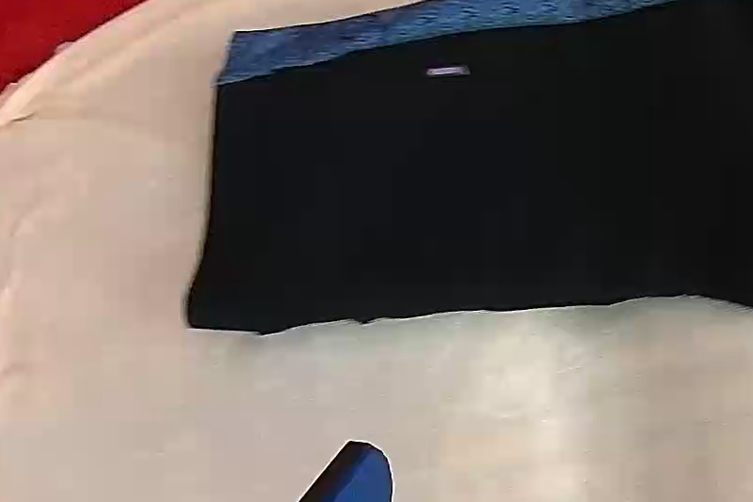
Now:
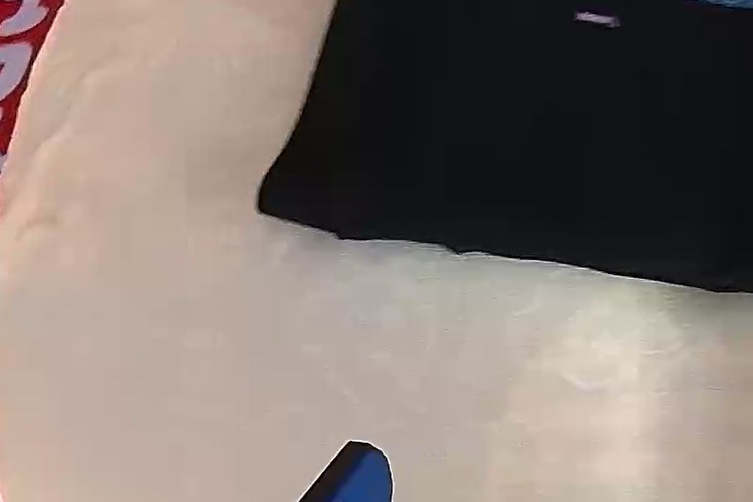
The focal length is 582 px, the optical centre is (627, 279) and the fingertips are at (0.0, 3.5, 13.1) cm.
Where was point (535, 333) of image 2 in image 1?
[451, 380]
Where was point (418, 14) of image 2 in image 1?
[285, 109]
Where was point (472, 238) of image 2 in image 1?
[375, 308]
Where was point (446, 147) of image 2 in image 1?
[336, 228]
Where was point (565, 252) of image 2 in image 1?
[460, 301]
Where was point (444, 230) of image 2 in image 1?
[352, 303]
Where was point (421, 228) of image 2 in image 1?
[331, 307]
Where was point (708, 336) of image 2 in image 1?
[609, 348]
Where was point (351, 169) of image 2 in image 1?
[264, 264]
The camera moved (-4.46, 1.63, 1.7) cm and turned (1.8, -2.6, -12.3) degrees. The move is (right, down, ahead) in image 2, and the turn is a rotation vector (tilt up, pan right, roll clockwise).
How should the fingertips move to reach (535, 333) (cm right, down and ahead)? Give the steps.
Match in image 1: (451, 380)
Lens distortion: too large to triangulate
Estimated depth: about 27.6 cm
Right of the camera = (x - centre x) * depth / focal length = (535 - 627) * 27.6 / 582 = -4.4 cm
Down from the camera = (y - centre y) * depth / focal length = (333 - 279) * 27.6 / 582 = 2.6 cm
Offset = (right, down, depth) - fingertips = (-4.4, 2.6, 27.6) - (0.0, 3.5, 13.1) = (-4.4, -0.9, 14.5) cm
Between the fingers? no
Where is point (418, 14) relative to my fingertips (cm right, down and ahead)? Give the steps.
Match in image 1: (285, 109)
Lens distortion: too large to triangulate
Estimated depth: about 27.4 cm
Right of the camera: about -11.2 cm
Down from the camera: about -14.2 cm
Offset = (right, down, depth) - fingertips = (-11.2, -14.2, 27.4) - (0.0, 3.5, 13.1) = (-11.2, -17.7, 14.3) cm
Between the fingers? no
